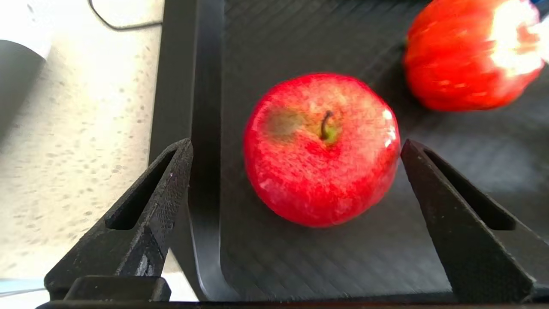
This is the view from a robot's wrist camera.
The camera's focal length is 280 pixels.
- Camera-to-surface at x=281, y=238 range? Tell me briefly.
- Roughly 17.8 centimeters.
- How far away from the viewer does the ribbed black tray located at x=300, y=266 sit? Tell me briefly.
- The depth is 17.3 centimeters.
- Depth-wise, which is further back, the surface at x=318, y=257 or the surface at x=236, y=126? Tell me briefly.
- The surface at x=236, y=126, it's more distant.
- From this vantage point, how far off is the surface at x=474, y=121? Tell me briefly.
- It's about 20.0 centimeters away.
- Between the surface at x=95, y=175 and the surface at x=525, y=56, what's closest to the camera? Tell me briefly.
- The surface at x=525, y=56 is closer.
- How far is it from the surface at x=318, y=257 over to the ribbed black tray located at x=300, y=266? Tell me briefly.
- My estimate is 1.3 centimeters.
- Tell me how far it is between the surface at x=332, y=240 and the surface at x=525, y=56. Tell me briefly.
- About 15.0 centimeters apart.
